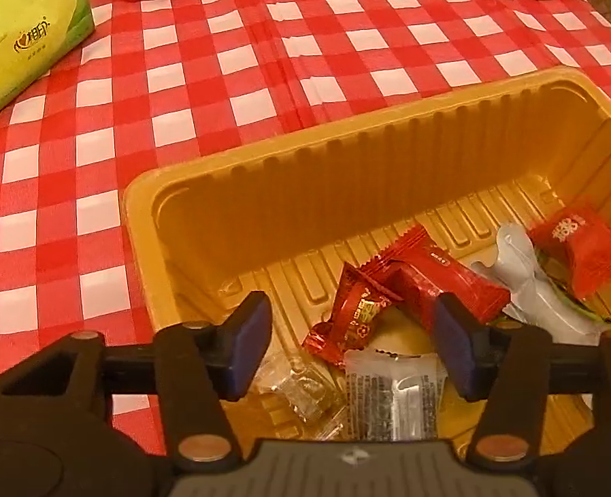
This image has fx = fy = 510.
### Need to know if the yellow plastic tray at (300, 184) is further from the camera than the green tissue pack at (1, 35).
no

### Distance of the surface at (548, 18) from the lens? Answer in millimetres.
420mm

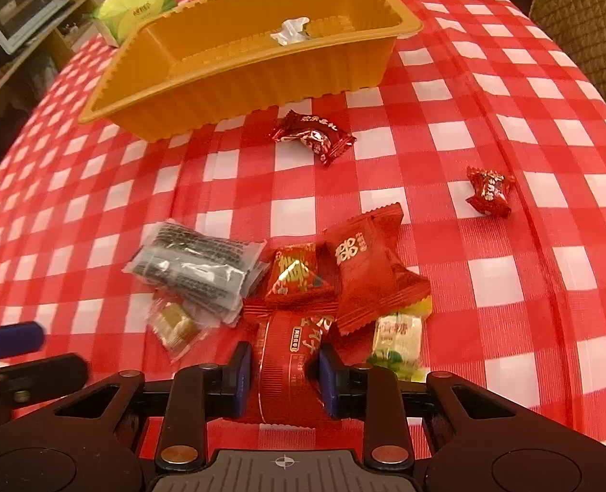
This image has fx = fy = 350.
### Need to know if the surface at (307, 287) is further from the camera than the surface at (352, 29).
no

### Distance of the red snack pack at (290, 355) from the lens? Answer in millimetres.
127mm

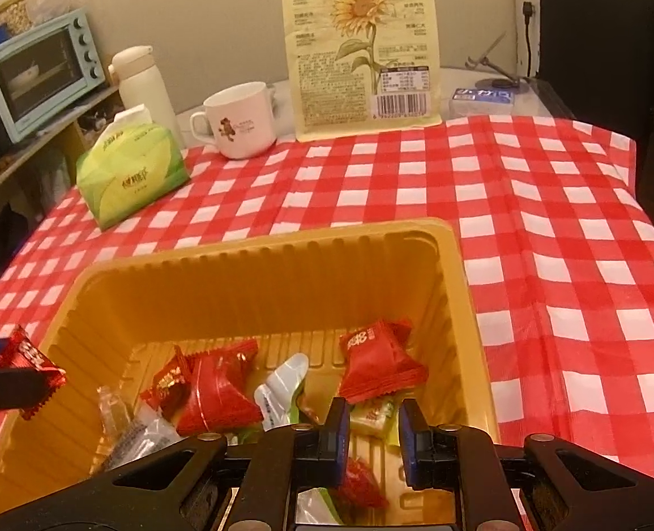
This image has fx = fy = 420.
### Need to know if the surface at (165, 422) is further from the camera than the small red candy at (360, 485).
yes

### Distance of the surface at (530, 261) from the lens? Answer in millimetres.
289mm

